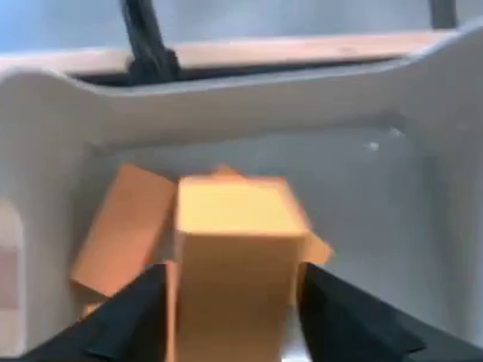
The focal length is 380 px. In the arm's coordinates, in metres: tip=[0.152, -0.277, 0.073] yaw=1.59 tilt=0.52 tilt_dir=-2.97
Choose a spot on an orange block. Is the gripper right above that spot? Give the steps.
Orange block: at (235, 283)
Spot straight below the gripper: (235, 278)
Error right in the image ≈ 0.000 m
Error up in the image ≈ -0.001 m
Image right, in the arm's axes = (cos(yaw), sin(yaw)) = (cos(1.59), sin(1.59)) = (-0.019, 1.000)
Image up, in the arm's axes = (-sin(yaw), cos(yaw)) = (-1.000, -0.019)
Move = error right × image right + error up × image up = 0.000 × (-0.019, 1.000) + (-0.001) × (-1.000, -0.019) = (0.001, 0.000) m
Goal = tip + move = (0.152, -0.277) + (0.001, 0.000) = (0.153, -0.277) m
Distance to move = √(0.001² + 0.000²) = 0.001 m
Lined up (within 0.02 m)? 0.001 < 0.02, so yes
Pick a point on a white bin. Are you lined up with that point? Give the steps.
White bin: at (51, 106)
Spot straight below the gripper: (235, 278)
Error right in the image ≈ -0.071 m
Error up in the image ≈ 0.065 m
Image right, in the arm's axes = (cos(yaw), sin(yaw)) = (cos(1.59), sin(1.59)) = (-0.019, 1.000)
Image up, in the arm's axes = (-sin(yaw), cos(yaw)) = (-1.000, -0.019)
Move = error right × image right + error up × image up = -0.071 × (-0.019, 1.000) + 0.065 × (-1.000, -0.019) = (-0.064, -0.072) m
Goal = tip + move = (0.152, -0.277) + (-0.064, -0.072) = (0.088, -0.349) m
Distance to move = √((-0.064)² + (-0.072)²) = 0.096 m
Lined up (within 0.02 m)? 0.096 ≥ 0.02, so no
